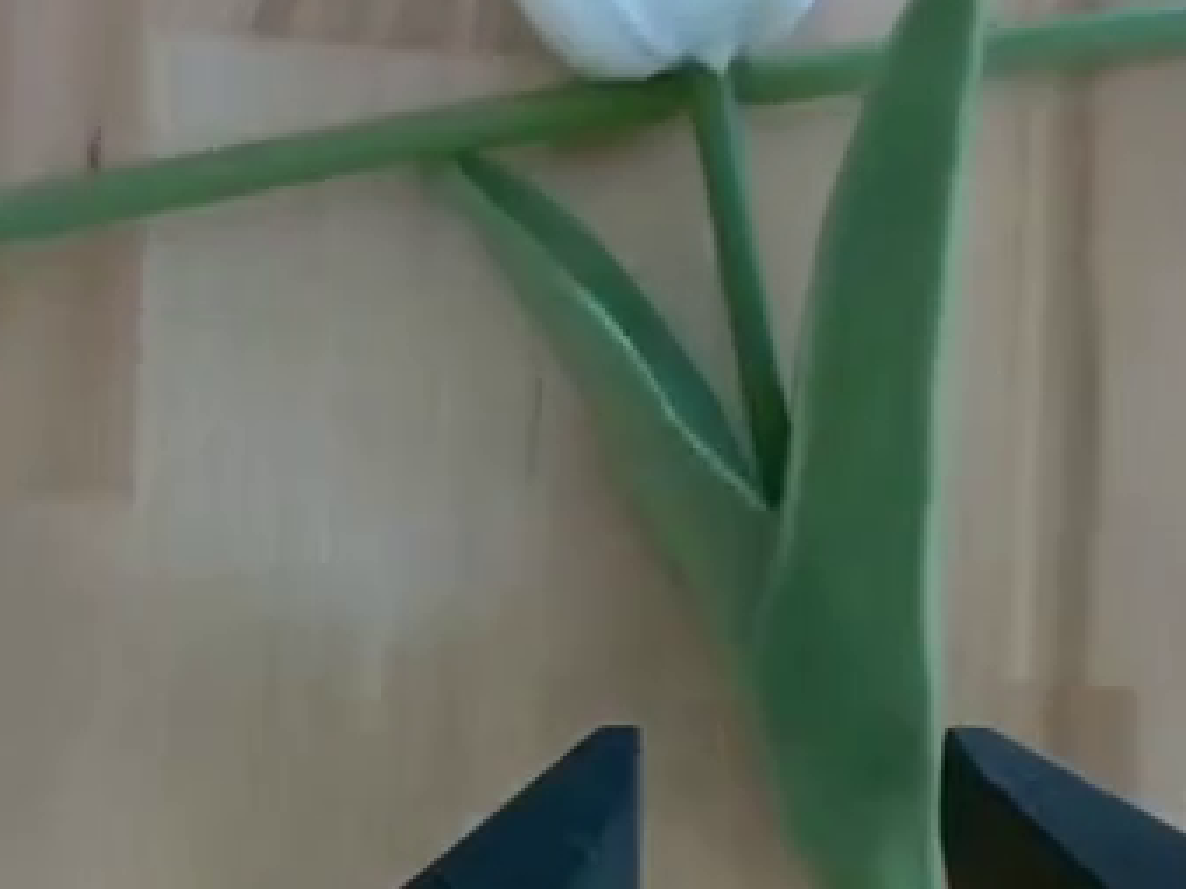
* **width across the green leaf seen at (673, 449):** 0.01 metres.
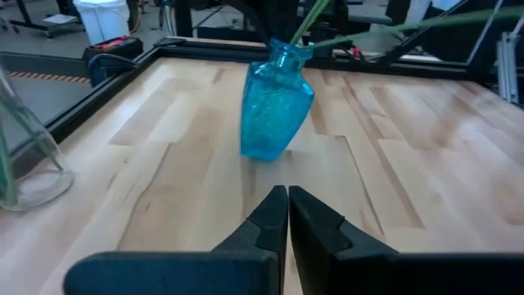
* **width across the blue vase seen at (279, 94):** 0.07 metres.
